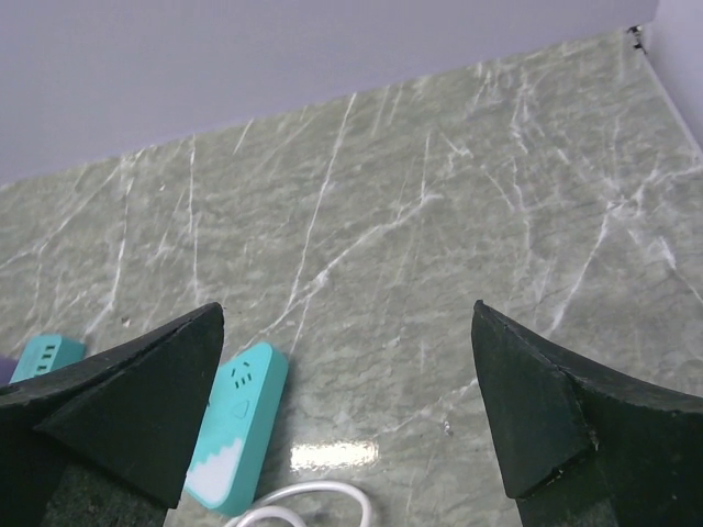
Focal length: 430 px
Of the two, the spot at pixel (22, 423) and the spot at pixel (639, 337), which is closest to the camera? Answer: The spot at pixel (22, 423)
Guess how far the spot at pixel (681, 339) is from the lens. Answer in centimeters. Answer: About 32.6 cm
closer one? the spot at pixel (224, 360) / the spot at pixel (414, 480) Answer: The spot at pixel (414, 480)
